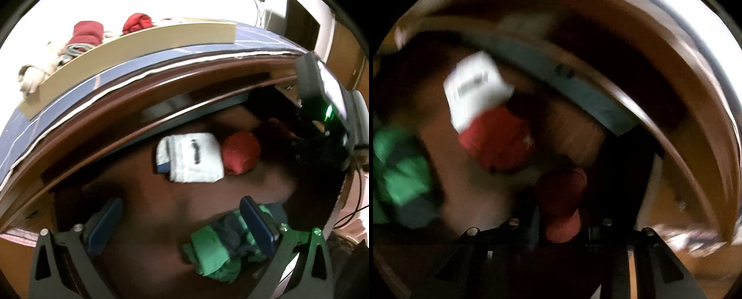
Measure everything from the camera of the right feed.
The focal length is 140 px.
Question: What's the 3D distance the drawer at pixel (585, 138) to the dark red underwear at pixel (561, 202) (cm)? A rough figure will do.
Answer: Close to 11 cm.

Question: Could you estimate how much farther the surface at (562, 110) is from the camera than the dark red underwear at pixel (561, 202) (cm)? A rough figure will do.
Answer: The surface at (562, 110) is farther by 9 cm.

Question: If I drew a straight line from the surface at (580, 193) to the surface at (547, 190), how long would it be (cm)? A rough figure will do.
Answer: Close to 2 cm.

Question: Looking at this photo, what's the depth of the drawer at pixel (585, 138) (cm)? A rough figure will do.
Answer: Looks like 18 cm.

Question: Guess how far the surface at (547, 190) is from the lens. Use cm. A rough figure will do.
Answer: About 10 cm from the camera.

